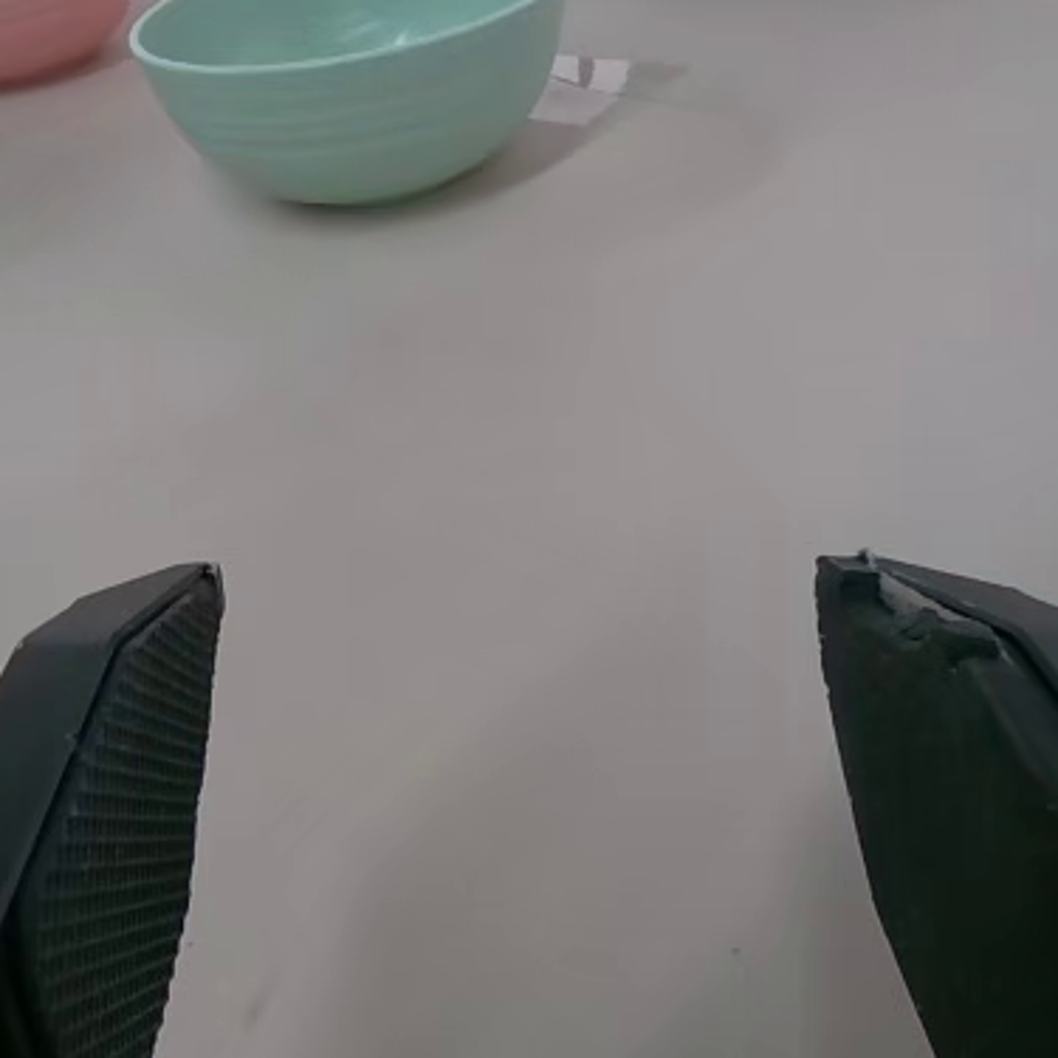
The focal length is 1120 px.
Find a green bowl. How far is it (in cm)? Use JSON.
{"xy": [354, 71], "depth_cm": 27.5}
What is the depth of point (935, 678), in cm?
7.6
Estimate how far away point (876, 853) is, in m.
0.09
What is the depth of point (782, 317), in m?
0.25
